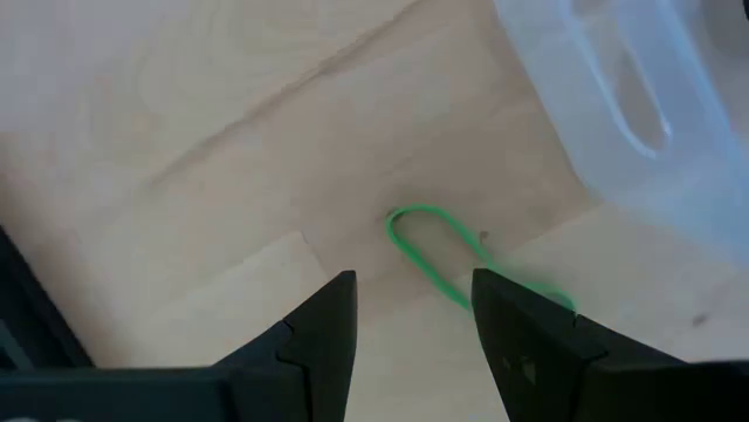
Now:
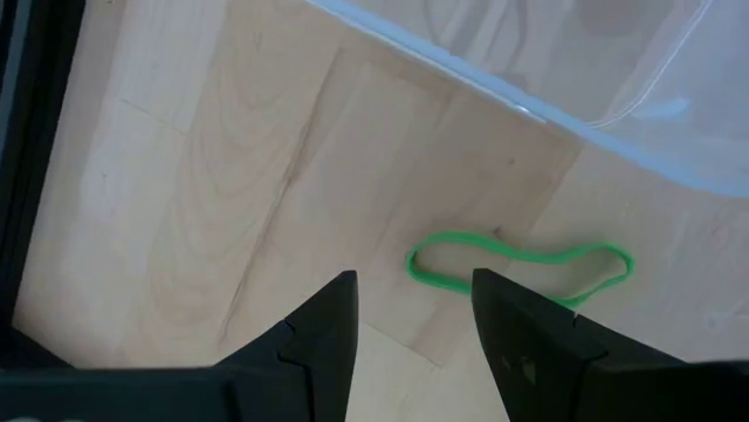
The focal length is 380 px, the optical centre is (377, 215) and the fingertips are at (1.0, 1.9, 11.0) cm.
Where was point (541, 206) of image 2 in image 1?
[531, 235]
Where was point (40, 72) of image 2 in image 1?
out of view
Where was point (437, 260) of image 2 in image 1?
[415, 230]
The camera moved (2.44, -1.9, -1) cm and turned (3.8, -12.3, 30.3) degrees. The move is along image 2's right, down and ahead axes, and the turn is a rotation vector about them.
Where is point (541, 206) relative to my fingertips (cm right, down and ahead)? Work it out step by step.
In image 1: (531, 235)
Lens distortion: small
With the camera's turn undone = (531, 235) rotated by (-3.8, 12.3, -30.3) degrees = (627, 150)
Parallax in x = 627 − 541 = 86 px
Pixels from centre = 627 − 377 = 250 px
Depth = (focal length × move right − pixels from centre × move ahead) / parallax = (380 × 2.44 − 250 × (-1)) / 86 = (927.2 − (-250)) / 86 = 1177.2 / 86 = 13.7 cm
Right of the camera = (x − centre x) × depth / focal length = (541 − 377) × 13.7 / 380 = 5.9 cm
Down from the camera = (y − centre y) × depth / focal length = (206 − 215) × 13.7 / 380 = -0.3 cm
Offset = (right, down, depth) − fingertips = (5.9, -0.3, 13.7) − (1.0, 1.9, 11.0) = (4.9, -2.2, 2.7) cm
Between the fingers? no
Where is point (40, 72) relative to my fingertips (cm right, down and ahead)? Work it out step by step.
In image 1: out of view, so can't triangulate
Estimated depth ≈ 16.7 cm
Right of the camera ≈ -15.0 cm
Down from the camera ≈ -6.4 cm
Offset = (right, down, depth) − fingertips = (-15.0, -6.4, 16.7) − (1.0, 1.9, 11.0) = (-16.0, -8.3, 5.7) cm
Between the fingers? no
